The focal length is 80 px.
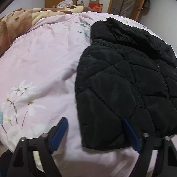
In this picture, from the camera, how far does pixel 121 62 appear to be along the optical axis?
0.183 metres

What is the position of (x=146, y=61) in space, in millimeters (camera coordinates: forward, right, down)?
(206, 179, -89)

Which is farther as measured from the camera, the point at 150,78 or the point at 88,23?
the point at 88,23

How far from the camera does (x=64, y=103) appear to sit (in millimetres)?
152

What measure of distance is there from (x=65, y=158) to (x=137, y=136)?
0.368 feet

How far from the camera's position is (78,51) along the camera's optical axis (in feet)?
0.830

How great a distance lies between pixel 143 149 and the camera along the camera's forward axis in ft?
0.139

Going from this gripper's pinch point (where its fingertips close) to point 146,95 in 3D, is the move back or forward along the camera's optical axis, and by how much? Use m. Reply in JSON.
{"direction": "forward", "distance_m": 0.024}

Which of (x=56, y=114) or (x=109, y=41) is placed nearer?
(x=56, y=114)

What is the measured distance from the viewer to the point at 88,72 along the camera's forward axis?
15.8cm

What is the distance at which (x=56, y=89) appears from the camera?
0.161 meters

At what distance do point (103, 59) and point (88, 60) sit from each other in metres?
0.035

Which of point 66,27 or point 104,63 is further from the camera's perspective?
point 66,27

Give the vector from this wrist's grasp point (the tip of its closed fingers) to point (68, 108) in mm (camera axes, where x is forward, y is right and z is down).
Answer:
(20, -48, -8)

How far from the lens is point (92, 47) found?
216 millimetres

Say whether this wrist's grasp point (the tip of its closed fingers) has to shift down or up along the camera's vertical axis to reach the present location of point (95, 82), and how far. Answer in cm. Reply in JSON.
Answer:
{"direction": "up", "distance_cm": 5.5}

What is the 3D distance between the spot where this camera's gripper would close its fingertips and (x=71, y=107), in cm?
4.9

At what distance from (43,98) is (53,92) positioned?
0.022 meters

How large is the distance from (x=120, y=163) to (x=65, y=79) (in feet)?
0.661

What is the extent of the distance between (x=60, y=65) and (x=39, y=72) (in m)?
0.060

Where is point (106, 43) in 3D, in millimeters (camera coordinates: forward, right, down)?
(246, 56, -152)

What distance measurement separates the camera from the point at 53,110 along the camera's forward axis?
0.459 feet

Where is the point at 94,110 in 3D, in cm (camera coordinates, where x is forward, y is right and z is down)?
(11.7, 0.9, 3.2)

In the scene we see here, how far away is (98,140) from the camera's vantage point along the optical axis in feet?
0.303

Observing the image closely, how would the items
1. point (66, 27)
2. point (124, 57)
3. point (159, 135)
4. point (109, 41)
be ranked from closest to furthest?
1. point (159, 135)
2. point (124, 57)
3. point (109, 41)
4. point (66, 27)

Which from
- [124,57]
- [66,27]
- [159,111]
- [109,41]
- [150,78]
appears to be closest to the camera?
[159,111]

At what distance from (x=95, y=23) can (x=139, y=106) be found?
0.366m
